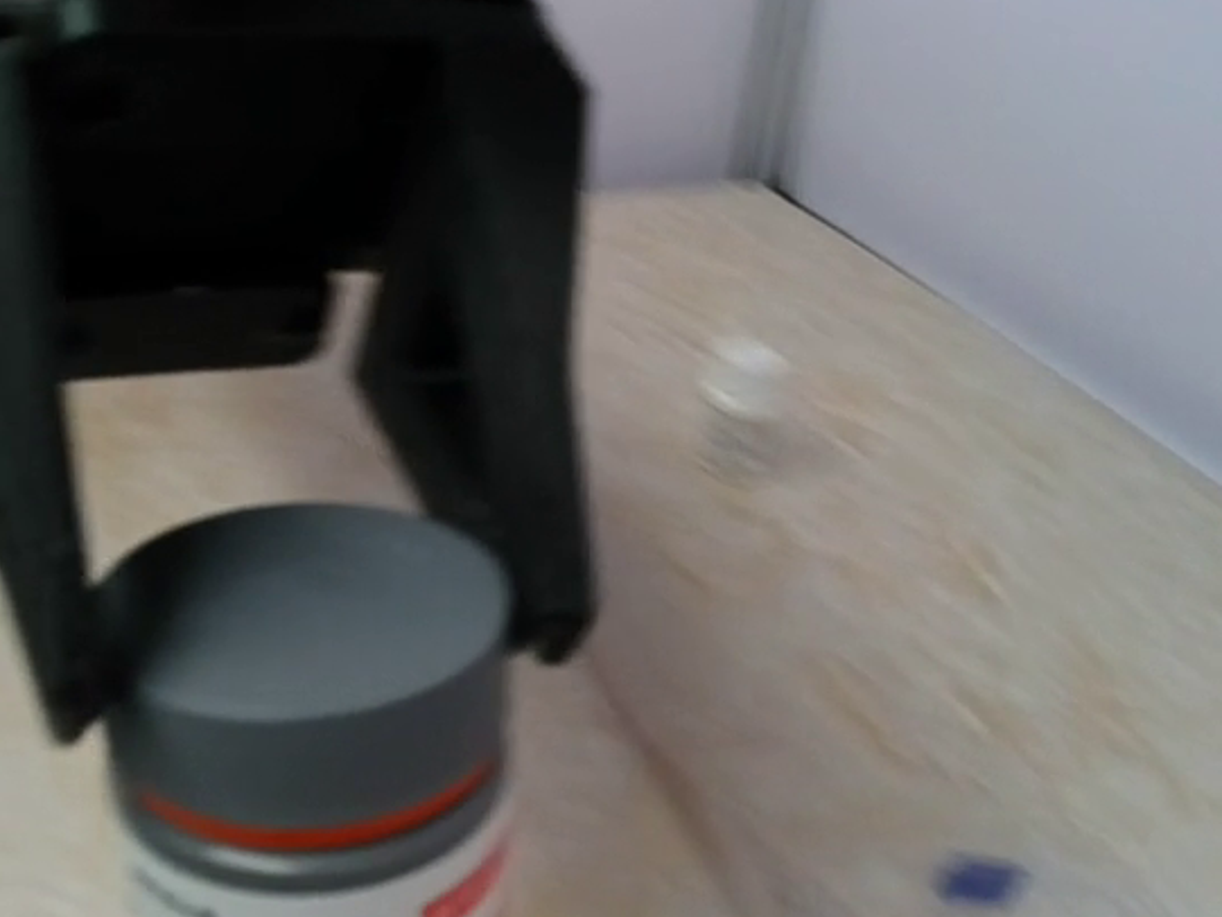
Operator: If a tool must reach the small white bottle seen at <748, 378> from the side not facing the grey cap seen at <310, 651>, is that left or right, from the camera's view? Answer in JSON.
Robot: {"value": "right"}
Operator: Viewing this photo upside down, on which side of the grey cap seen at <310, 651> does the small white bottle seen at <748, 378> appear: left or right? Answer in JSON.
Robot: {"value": "left"}
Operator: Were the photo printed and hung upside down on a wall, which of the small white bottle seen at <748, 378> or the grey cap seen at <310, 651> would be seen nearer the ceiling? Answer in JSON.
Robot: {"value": "the grey cap"}
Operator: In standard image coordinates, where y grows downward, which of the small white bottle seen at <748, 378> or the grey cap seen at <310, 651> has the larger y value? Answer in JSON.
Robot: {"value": "the grey cap"}
